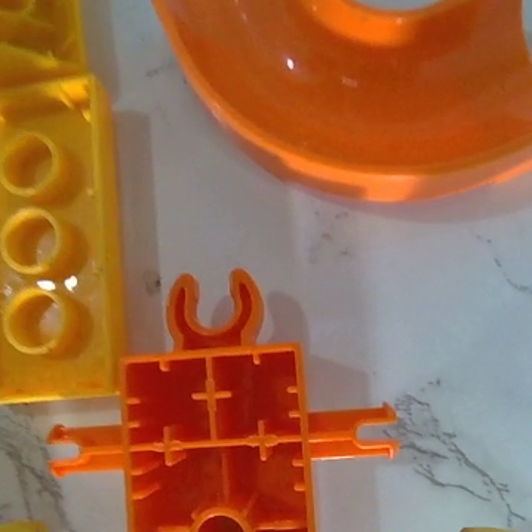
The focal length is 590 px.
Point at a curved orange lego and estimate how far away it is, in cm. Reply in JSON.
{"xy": [363, 102], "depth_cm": 11.0}
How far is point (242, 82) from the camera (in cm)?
11.0
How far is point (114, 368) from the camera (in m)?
0.111
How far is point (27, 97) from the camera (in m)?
0.119
